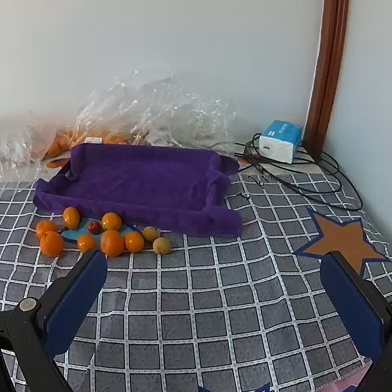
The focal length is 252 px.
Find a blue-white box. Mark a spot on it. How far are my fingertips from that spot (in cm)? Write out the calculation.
Where the fingertips would meet: pixel (215, 249), depth: about 12.9 cm
Blue-white box: pixel (280, 140), depth: about 58.9 cm
Forward = object depth - fingertip depth = 58.9 - 12.9 = 46.0 cm
Right of the fingertips: about 16.0 cm
Down from the fingertips: about -13.2 cm
Straight-line distance = sqrt(forward^2 + right^2 + down^2) = sqrt(46.0^2 + 16.0^2 + (-13.2)^2) = 50.5 cm
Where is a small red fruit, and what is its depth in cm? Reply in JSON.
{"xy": [94, 227], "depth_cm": 37.9}
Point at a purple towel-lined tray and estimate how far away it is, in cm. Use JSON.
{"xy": [137, 181], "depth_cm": 50.4}
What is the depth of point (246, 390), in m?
0.209
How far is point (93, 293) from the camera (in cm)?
9.1
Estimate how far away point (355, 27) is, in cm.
49.1
